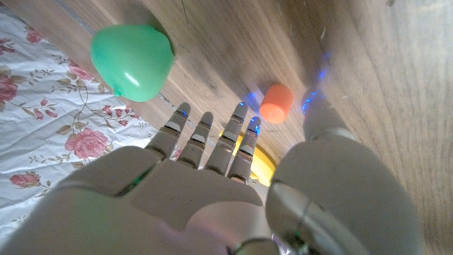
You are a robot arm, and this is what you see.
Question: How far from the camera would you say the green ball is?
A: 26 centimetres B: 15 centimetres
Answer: B

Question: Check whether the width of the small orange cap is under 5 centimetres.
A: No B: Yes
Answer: B

